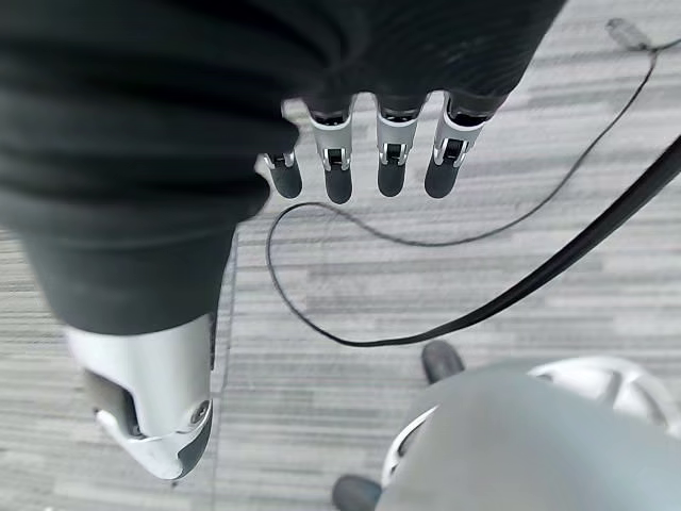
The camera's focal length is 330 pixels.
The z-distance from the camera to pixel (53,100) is 4.3 cm.
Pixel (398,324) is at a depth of 60.4 cm.
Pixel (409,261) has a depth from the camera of 61.9 cm.
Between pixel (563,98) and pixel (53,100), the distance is 79.6 cm.
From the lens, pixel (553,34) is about 63.7 cm away.
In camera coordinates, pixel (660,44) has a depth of 59.2 cm.
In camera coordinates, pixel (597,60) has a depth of 61.2 cm.
